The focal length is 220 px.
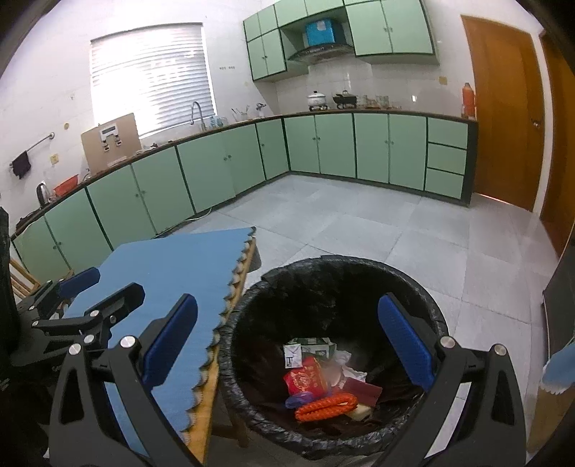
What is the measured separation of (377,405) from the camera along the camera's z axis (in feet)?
1.064

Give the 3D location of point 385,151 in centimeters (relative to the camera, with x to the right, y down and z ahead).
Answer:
(88.1, -76.7, 178.6)

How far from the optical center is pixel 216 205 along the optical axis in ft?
7.195

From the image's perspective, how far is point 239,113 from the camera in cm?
244.6

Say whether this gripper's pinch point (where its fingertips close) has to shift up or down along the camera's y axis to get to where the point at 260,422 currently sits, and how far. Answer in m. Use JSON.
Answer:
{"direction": "down", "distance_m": 0.174}

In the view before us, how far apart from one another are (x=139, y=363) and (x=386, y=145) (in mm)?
2113

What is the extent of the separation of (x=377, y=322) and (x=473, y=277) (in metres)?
0.964

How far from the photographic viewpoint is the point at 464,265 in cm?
95.6

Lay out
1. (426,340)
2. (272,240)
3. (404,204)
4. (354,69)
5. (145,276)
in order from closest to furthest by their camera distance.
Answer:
(426,340)
(145,276)
(272,240)
(404,204)
(354,69)

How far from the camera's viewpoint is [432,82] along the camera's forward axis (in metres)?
1.441

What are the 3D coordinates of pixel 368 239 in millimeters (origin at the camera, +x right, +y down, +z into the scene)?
(499, 25, 1330)

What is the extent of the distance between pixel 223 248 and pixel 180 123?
7.113ft

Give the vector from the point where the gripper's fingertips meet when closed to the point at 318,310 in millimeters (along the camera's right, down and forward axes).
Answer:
(60, 117, 302)

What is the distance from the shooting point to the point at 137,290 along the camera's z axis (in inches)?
5.28

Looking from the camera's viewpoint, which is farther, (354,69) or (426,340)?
(354,69)

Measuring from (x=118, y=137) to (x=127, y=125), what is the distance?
0.436ft

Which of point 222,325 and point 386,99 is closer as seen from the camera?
point 222,325

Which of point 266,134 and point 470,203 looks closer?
point 470,203

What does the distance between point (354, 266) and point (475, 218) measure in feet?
5.450

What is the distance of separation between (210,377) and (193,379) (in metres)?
0.031

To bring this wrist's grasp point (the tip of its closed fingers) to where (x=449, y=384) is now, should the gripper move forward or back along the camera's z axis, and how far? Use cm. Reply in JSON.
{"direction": "back", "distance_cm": 8.4}

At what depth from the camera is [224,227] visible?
176.7 centimetres

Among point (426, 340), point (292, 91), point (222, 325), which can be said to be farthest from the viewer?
point (292, 91)

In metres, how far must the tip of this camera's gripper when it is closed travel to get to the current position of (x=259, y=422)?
0.184

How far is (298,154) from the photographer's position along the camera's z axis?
8.181 feet

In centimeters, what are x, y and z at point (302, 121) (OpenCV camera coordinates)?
(15.3, -125.7, 220.9)

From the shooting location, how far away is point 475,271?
89.3 cm
